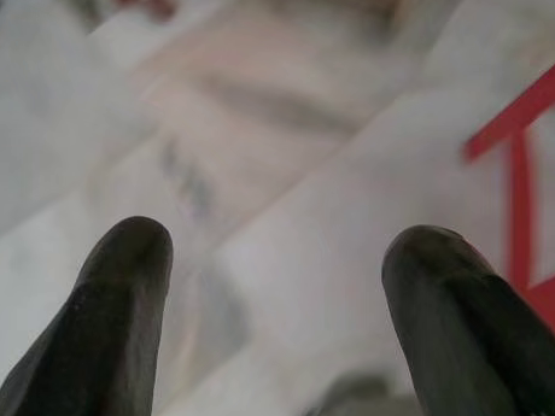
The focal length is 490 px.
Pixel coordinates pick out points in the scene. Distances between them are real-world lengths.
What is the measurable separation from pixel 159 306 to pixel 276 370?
516 mm

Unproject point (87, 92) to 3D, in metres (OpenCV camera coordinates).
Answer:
(-0.301, -0.183, 0.761)

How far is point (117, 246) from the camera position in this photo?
8.7 cm

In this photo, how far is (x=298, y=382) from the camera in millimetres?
573

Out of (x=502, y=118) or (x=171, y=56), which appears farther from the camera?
(x=171, y=56)

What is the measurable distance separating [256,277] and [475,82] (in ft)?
1.575

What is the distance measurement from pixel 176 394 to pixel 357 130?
45.2 cm

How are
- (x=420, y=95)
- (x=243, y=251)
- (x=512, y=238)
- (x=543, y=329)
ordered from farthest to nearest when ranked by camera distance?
(x=420, y=95) > (x=243, y=251) > (x=512, y=238) > (x=543, y=329)

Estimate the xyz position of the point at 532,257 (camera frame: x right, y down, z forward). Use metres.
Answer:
(0.258, 0.051, 0.510)

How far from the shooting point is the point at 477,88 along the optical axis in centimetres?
79.9

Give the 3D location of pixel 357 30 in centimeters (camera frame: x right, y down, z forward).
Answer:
(13.0, -29.2, 83.2)

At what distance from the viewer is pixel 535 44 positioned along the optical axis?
839 millimetres

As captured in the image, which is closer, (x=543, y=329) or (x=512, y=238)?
(x=543, y=329)

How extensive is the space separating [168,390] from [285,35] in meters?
0.578

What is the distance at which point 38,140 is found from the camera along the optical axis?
0.730m

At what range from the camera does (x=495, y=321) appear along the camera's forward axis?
2.71 inches

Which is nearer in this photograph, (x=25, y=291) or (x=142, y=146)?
(x=25, y=291)

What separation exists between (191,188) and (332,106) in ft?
0.842

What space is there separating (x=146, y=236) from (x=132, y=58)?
2.504 ft

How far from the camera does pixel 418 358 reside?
9.1 cm

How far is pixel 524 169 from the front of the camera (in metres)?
0.551

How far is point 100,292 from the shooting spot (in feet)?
0.227

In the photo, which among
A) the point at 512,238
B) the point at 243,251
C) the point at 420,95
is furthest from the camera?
the point at 420,95
